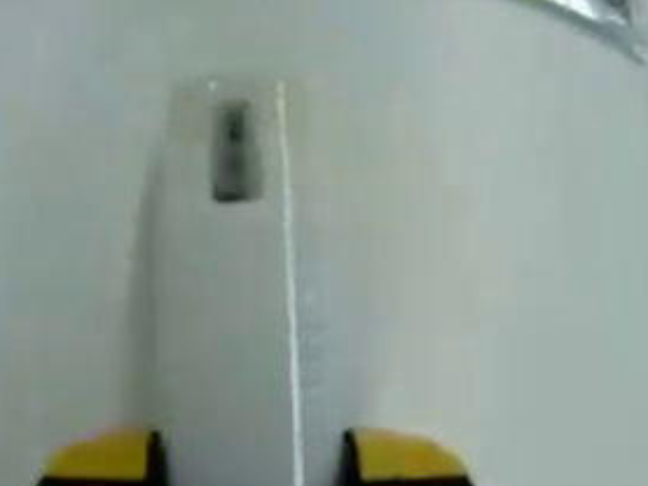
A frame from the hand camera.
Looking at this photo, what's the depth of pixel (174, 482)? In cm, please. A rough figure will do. About 9cm.
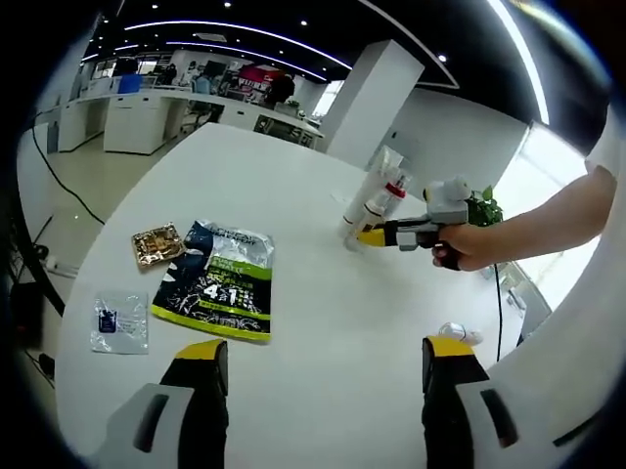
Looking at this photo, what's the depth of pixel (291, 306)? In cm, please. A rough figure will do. About 22cm.
